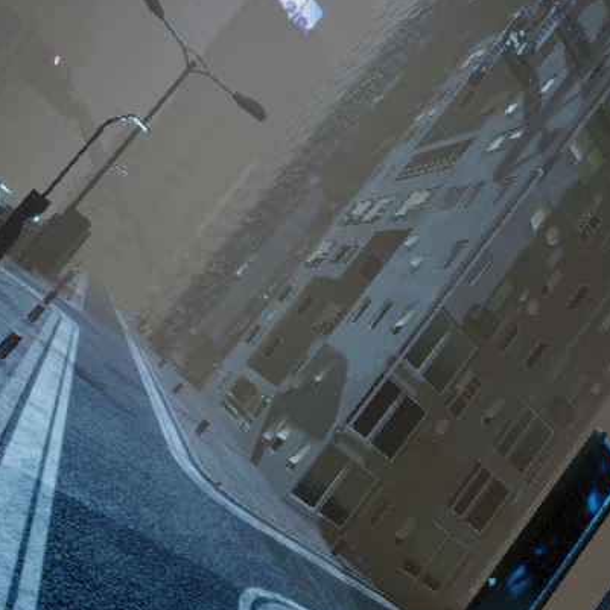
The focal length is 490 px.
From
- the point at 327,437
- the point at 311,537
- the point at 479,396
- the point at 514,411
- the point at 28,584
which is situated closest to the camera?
the point at 28,584

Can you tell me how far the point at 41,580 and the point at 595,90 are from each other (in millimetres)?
21906

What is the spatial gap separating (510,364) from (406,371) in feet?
21.0

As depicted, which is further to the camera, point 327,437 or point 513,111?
point 513,111

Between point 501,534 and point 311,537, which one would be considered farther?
point 501,534

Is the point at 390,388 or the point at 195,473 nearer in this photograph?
the point at 195,473

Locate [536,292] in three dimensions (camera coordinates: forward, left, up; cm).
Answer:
(2092, -960, 39)

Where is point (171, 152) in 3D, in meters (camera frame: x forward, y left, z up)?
(78.32, 21.09, 23.28)

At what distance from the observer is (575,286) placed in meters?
21.2

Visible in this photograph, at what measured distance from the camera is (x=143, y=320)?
3547 cm

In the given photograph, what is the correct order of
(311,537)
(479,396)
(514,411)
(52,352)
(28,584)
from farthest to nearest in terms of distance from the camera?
1. (479,396)
2. (514,411)
3. (311,537)
4. (52,352)
5. (28,584)

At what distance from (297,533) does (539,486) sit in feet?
49.4

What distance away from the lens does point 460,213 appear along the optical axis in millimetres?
19674

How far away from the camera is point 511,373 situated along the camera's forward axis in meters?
20.4

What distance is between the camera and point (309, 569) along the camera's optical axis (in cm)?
1048

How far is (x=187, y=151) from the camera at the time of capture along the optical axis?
79.3 metres

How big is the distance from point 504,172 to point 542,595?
15.4 meters

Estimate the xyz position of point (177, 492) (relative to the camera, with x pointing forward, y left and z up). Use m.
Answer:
(8.97, 2.48, -3.63)

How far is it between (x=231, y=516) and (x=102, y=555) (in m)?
5.22

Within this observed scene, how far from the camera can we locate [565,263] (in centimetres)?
2139

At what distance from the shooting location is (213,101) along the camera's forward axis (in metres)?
80.2

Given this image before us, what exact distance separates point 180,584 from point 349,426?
10452 mm

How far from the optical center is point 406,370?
16.9 meters
